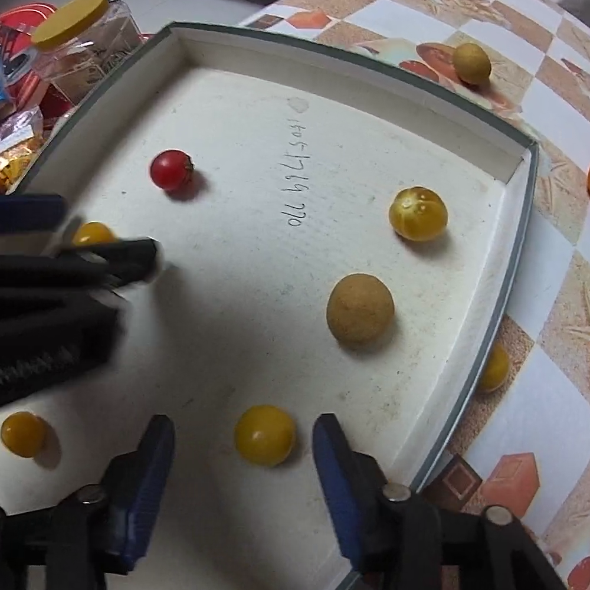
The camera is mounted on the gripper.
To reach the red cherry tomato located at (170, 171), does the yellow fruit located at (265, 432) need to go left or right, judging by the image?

Left

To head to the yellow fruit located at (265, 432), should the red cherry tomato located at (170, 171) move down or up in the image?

Down

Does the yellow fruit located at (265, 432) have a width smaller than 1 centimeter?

No

